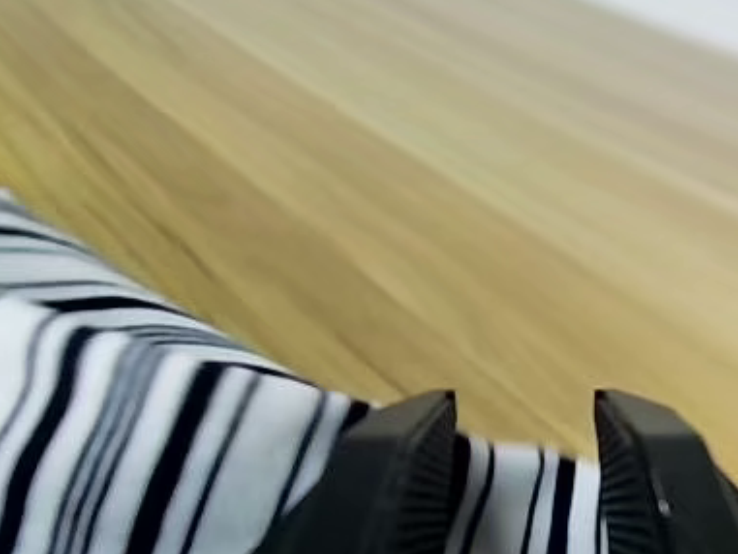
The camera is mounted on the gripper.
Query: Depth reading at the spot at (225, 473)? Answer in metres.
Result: That's 0.105 m.
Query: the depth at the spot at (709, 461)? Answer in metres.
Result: Depth: 0.064 m.
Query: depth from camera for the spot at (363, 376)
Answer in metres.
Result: 0.153 m from the camera.
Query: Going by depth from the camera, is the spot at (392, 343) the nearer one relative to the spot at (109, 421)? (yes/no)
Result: no
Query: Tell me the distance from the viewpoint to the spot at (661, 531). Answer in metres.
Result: 0.056 m, roughly.
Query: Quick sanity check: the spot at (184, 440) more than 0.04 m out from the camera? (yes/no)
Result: yes
